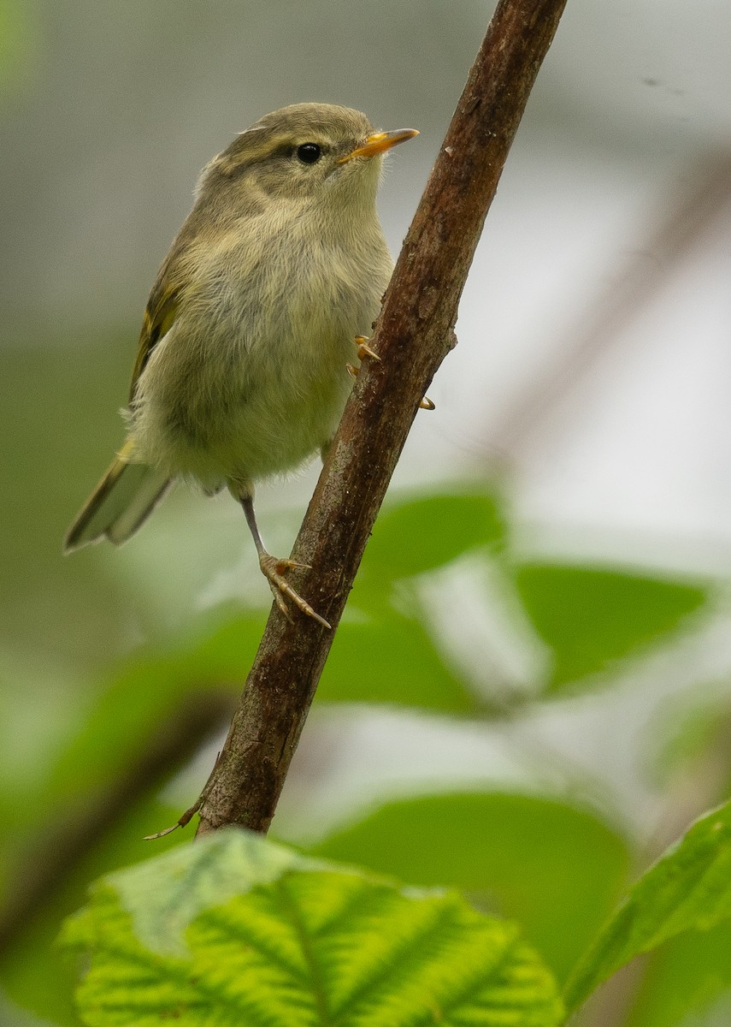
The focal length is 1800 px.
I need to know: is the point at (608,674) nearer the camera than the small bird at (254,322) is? Yes.
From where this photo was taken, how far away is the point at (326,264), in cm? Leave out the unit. 31.5
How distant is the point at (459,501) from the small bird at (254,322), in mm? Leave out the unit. 98
